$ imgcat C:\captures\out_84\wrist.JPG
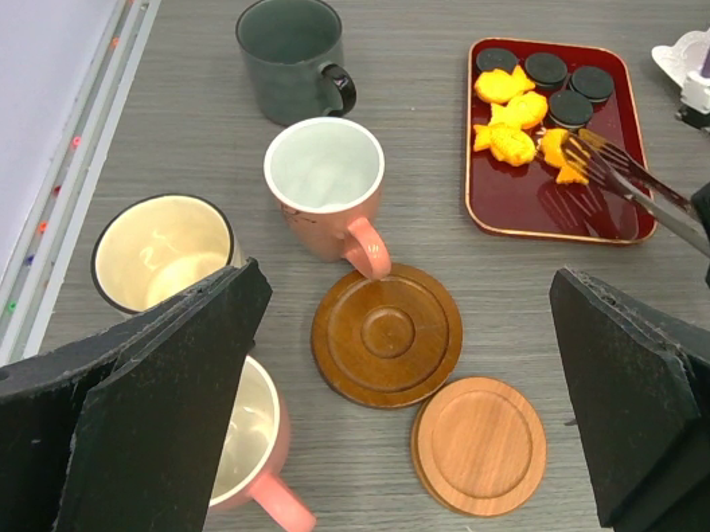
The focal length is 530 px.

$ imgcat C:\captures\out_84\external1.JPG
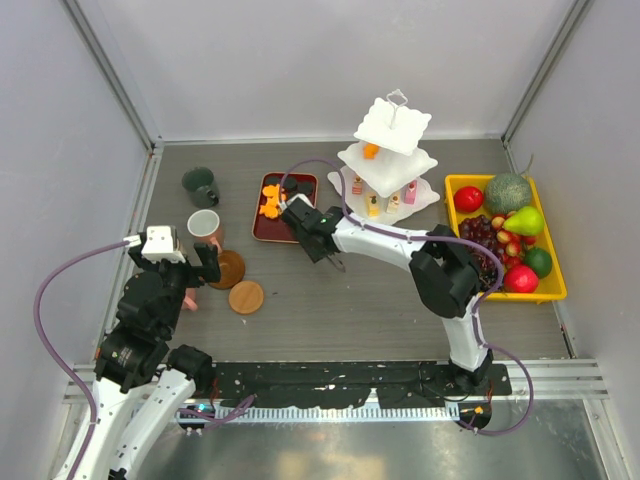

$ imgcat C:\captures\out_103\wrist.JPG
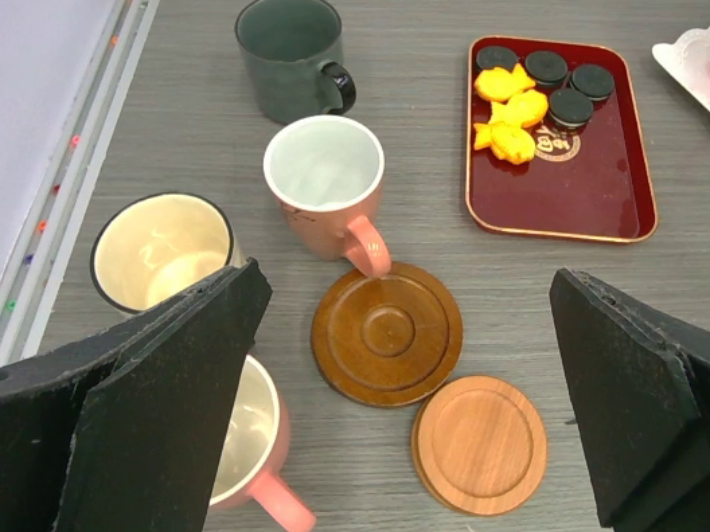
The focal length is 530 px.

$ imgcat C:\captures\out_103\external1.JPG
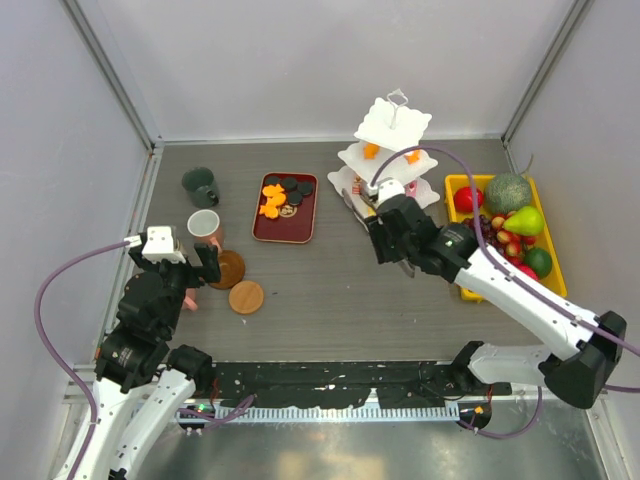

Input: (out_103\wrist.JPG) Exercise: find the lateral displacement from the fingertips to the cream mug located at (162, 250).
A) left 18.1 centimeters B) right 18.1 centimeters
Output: A)
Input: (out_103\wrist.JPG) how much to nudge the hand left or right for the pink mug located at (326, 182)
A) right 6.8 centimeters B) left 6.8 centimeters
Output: B)
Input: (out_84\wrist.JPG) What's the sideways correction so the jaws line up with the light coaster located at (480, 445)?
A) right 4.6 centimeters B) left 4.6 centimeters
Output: A)
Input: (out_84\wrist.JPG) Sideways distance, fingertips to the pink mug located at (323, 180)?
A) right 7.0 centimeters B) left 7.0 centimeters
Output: B)
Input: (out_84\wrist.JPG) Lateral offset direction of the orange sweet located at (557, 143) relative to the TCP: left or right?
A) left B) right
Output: B)
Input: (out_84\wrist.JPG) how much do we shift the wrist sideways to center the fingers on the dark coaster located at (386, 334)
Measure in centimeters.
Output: left 1.9 centimeters
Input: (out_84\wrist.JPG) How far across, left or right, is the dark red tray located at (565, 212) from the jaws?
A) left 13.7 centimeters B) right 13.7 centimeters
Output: B)
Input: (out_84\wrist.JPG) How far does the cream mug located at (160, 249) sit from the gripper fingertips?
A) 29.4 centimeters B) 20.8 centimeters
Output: A)
